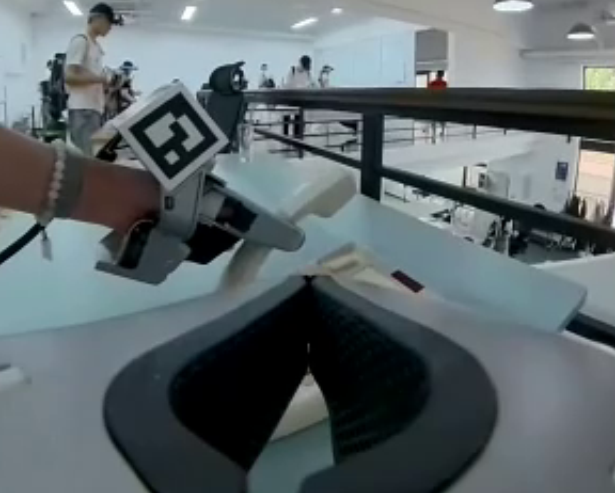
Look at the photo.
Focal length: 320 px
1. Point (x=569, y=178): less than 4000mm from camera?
no
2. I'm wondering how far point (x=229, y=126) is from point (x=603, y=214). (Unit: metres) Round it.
approx. 8.45m
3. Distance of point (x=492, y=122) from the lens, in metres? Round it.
approx. 0.55m
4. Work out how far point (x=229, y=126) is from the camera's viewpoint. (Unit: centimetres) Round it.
approx. 136cm
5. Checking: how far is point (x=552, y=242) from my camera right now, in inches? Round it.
approx. 265in
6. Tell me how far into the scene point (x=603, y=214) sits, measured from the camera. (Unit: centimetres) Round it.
approx. 599cm
